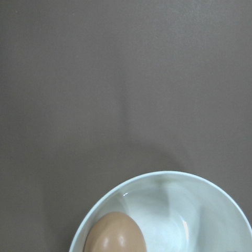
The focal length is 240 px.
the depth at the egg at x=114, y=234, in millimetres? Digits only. 157
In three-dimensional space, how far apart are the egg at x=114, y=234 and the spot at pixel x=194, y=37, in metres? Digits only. 0.167
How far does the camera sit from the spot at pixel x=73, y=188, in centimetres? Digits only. 19.0
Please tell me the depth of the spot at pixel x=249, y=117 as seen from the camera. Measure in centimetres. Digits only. 20.7
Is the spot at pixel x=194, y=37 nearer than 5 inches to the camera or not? no
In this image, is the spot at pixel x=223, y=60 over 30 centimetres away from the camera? no
